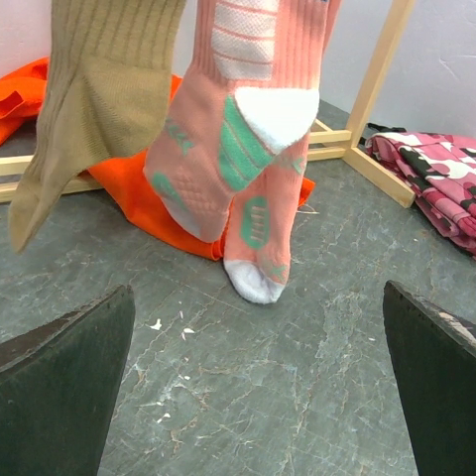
**Between the brown sock at [106, 101] and the image centre, which has the smaller pixel x-coordinate, the centre or the object?**
The object.

**After turning the image a quarter turn counterclockwise, would the salmon-pink knit sock at [243, 109] sit above or below the brown sock at [106, 101]?**
Above.

